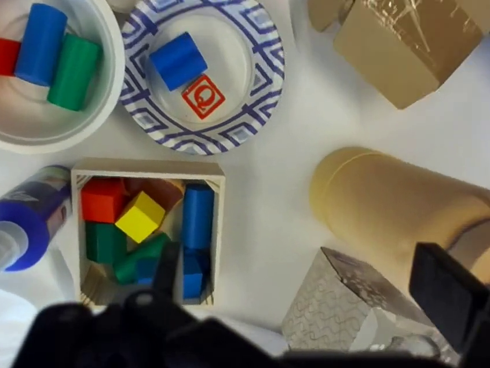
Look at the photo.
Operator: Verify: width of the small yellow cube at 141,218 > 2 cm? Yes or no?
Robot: yes
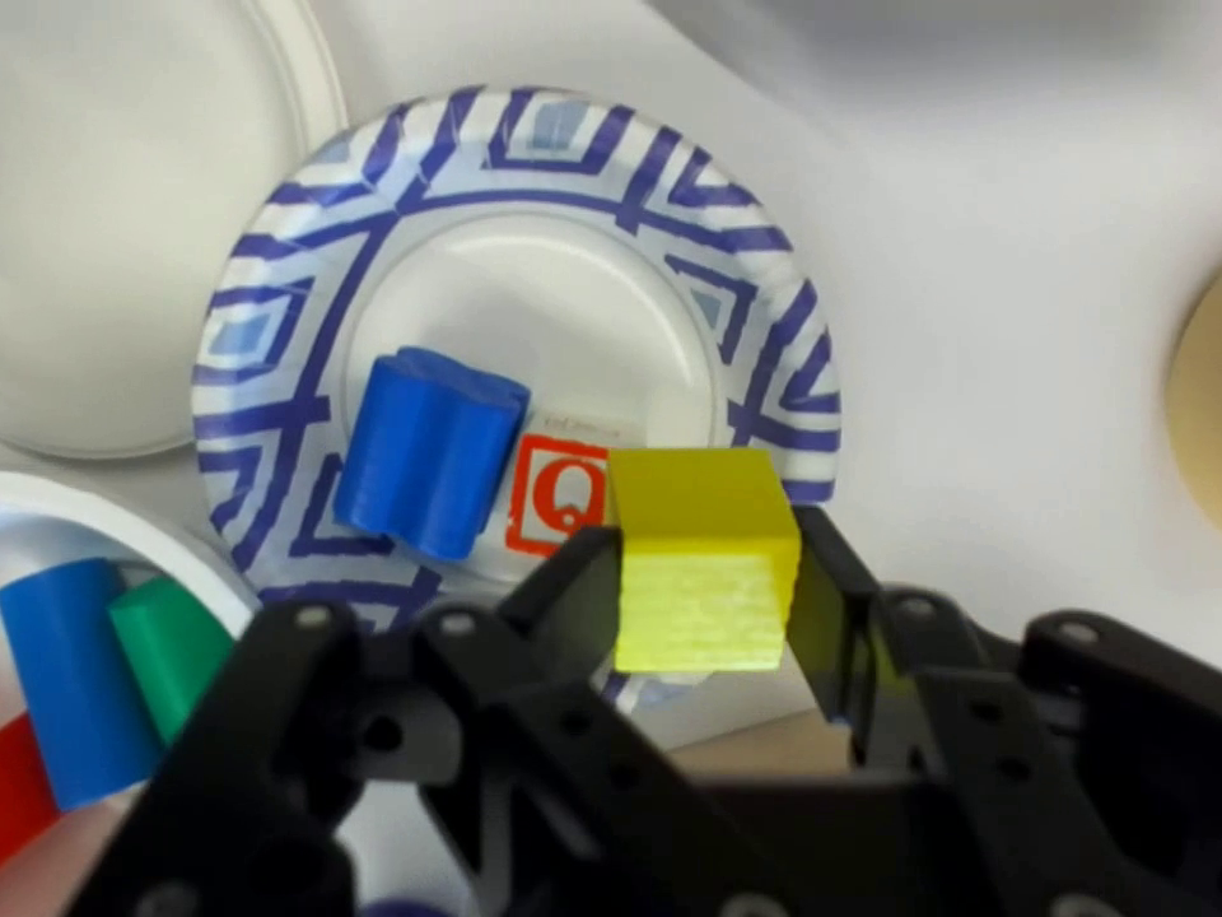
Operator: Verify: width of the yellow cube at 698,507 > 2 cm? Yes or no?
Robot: yes
